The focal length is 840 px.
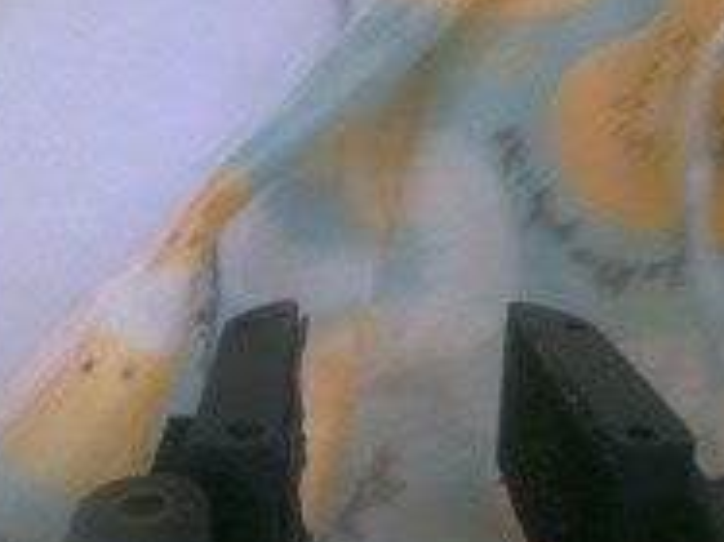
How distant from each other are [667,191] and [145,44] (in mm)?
97

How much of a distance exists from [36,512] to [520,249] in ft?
0.249

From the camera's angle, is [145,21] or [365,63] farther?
[145,21]

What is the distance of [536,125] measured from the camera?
142 millimetres

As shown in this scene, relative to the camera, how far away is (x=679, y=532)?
7.1 cm

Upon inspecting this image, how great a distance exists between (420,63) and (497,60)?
15 millimetres

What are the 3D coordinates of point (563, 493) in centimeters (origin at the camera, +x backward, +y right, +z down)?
(-8.0, 1.9, 2.1)

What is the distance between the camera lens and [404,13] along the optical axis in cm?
13.0

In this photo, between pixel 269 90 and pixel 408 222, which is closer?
pixel 408 222

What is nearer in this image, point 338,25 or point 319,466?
point 319,466

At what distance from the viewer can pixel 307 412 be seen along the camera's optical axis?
115mm

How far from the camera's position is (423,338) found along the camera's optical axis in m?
0.117

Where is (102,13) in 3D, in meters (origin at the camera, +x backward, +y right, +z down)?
(-0.163, -0.050, -0.049)

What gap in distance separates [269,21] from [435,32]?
0.045 m

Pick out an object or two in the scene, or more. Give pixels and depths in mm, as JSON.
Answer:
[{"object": "cloth", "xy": [675, 149], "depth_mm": 146}]

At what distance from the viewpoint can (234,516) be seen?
0.072 meters

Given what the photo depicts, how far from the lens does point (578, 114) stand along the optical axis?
0.483 ft

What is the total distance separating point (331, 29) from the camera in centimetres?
16.6
